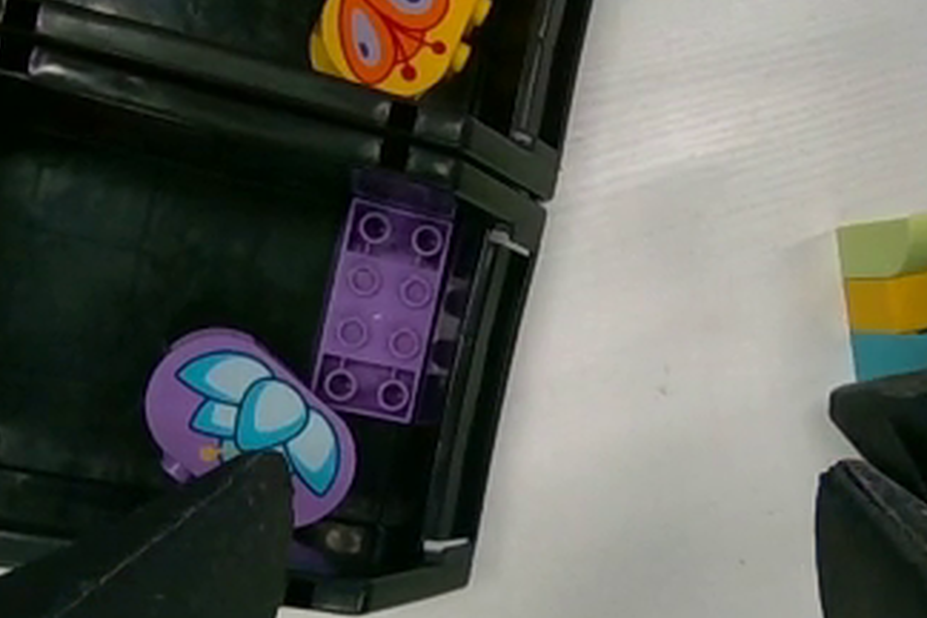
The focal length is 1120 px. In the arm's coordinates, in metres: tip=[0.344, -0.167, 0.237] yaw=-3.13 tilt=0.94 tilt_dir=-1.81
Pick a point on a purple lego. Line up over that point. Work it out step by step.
Purple lego: pixel (399, 241)
Going straight down, the gripper lands at: (363, 417)
Gap right in the image ≈ 0.011 m
Gap up in the image ≈ 0.053 m
Image right, in the arm's axes = (cos(yaw), sin(yaw)) = (cos(-3.13), sin(-3.13)) = (-1.000, -0.012)
Image up, in the arm's axes = (-sin(yaw), cos(yaw)) = (0.012, -1.000)
Move = gap right × image right + gap up × image up = 0.011 × (-1.000, -0.012) + 0.053 × (0.012, -1.000) = (-0.010, -0.053) m
Goal = tip + move = (0.344, -0.167) + (-0.010, -0.053) = (0.334, -0.220) m
Length of the move = √((-0.010)² + (-0.053)²) = 0.054 m
Lined up before moving (within 0.02 m)? 0.054 ≥ 0.02, so no
